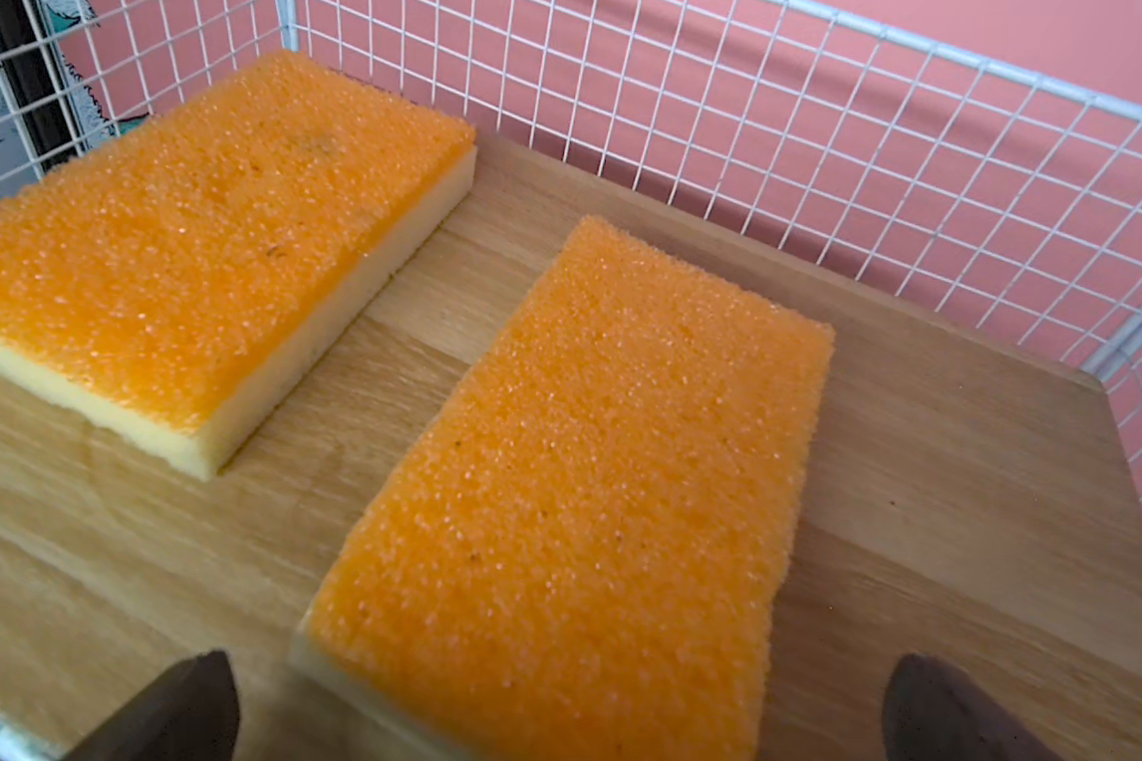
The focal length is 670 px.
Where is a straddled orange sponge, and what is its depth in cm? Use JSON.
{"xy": [159, 283], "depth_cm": 13.5}
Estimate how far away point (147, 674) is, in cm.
10.7
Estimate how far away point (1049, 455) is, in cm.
17.8
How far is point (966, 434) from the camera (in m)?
0.177
